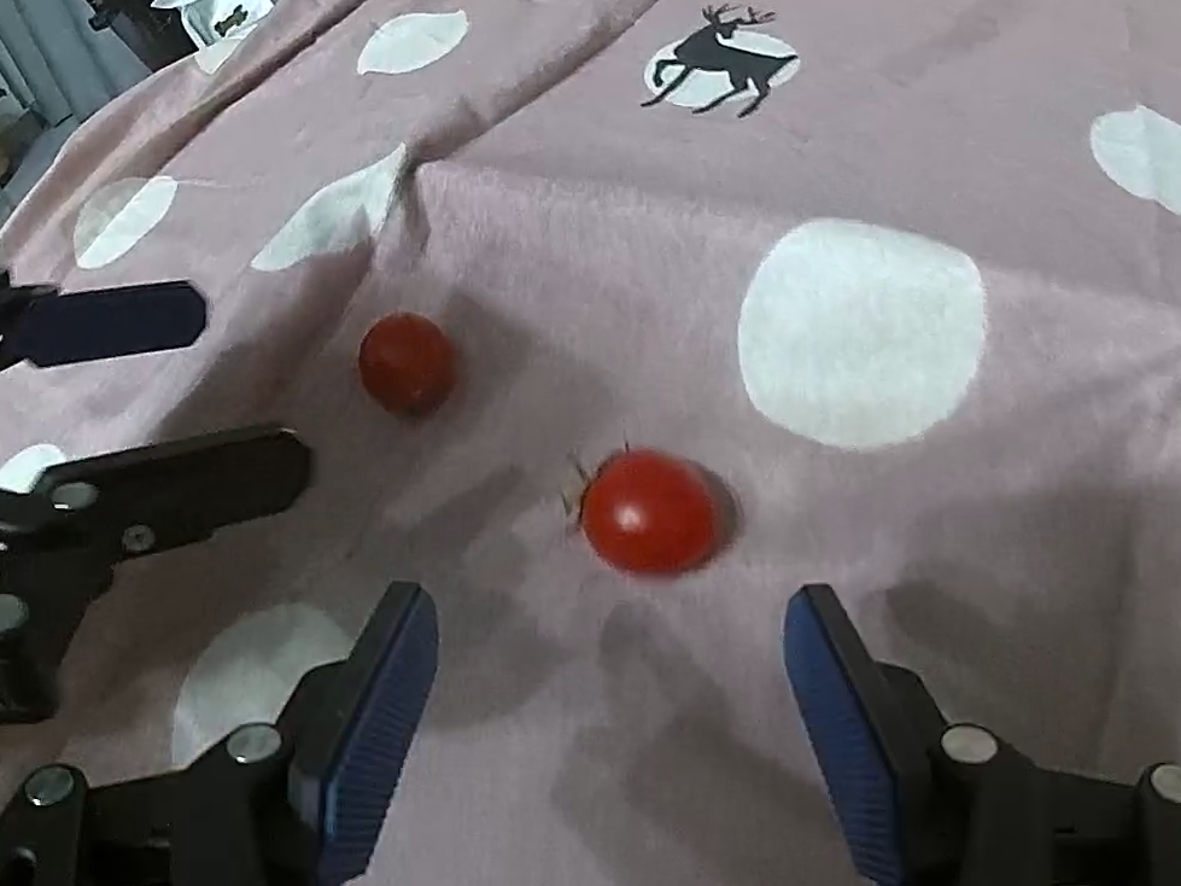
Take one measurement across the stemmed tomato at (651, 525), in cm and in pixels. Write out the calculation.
True size ≈ 3.0 cm
Edge pixels: (628, 575), (683, 457)
Apparent size = √((683 - 628)² + (575 - 457)²) = 130 px
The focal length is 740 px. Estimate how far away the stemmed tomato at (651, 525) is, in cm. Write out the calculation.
Distance from the camera = focal length · true size / apparent size = 740 · 3.0 / 130 = 17.1 cm
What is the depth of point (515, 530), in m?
0.191
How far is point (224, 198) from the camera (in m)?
0.317
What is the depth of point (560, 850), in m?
0.142
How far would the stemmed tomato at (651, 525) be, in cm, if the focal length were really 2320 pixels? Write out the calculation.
Distance from the camera = focal length · true size / apparent size = 2320 · 3.0 / 130 = 53.5 cm
